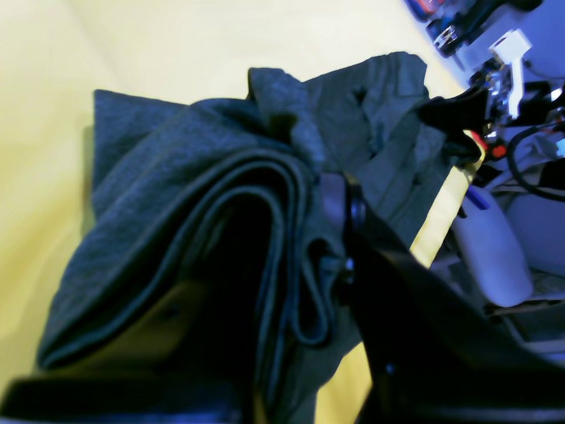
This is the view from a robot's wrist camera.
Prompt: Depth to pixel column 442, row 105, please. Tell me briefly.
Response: Looks like 42.3 cm.

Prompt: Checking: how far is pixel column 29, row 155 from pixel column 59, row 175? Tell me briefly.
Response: Roughly 1.4 cm in a straight line.

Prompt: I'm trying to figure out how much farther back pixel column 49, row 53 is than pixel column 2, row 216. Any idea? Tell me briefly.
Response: 3.8 cm behind.

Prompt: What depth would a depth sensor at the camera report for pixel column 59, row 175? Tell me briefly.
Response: 15.0 cm.

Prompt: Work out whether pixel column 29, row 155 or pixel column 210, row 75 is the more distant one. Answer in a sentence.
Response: Pixel column 210, row 75 is the more distant one.

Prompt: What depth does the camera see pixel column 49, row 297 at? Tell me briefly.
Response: Depth: 13.2 cm.

